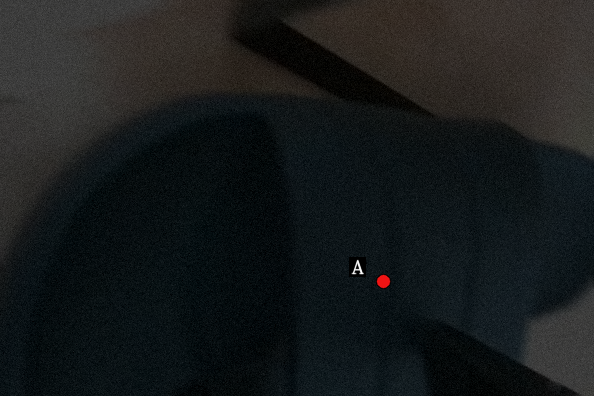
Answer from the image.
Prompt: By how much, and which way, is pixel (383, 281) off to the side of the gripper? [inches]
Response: 0.4 in right, approximately.

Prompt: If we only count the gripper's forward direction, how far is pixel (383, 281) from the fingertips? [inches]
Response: 0.3 in from the fingertips.

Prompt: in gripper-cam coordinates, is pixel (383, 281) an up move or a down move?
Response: Up, toward pixel (383, 281).

